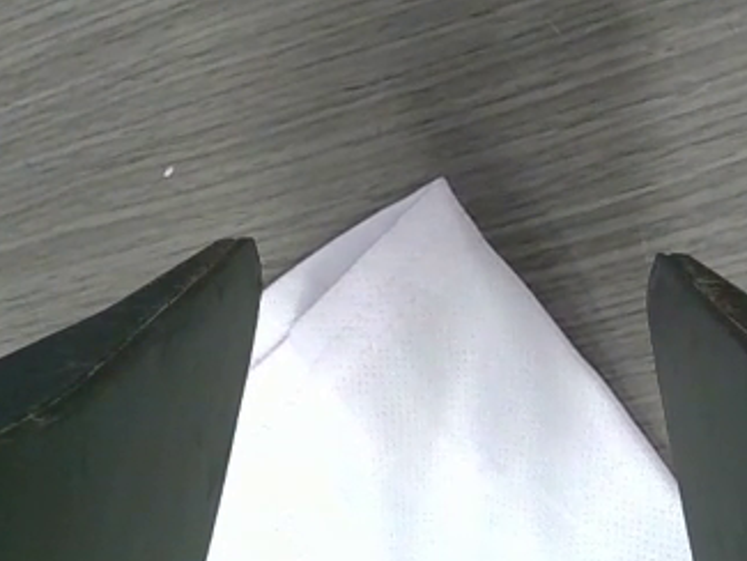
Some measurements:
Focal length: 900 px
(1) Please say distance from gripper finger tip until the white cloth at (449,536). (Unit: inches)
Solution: 3.4 in
